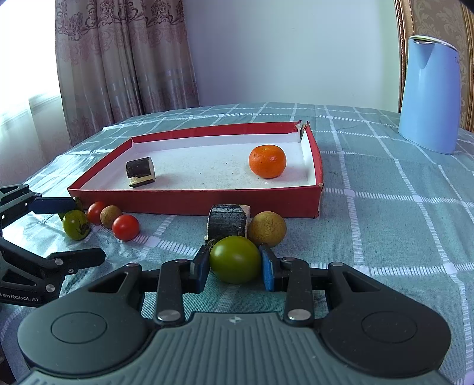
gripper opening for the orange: 4 cm
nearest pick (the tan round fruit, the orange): the tan round fruit
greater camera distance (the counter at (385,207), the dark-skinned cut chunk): the dark-skinned cut chunk
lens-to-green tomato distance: 12 cm
